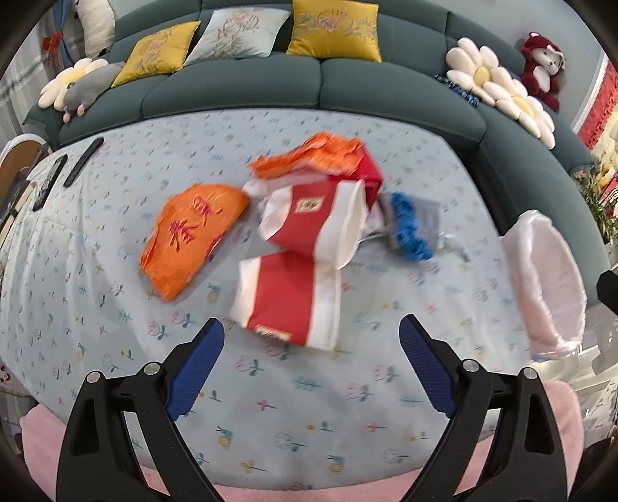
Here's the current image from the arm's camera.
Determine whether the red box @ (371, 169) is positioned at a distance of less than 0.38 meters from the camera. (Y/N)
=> Y
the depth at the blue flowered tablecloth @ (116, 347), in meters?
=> The depth is 0.170 meters.
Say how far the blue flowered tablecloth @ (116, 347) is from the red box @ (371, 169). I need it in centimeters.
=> approx 33.1 centimeters
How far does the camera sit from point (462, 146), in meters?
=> Depth: 0.768 meters.
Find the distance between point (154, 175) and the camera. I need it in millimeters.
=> Point (154, 175) sits about 298 millimeters away.
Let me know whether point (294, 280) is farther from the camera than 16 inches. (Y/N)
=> N
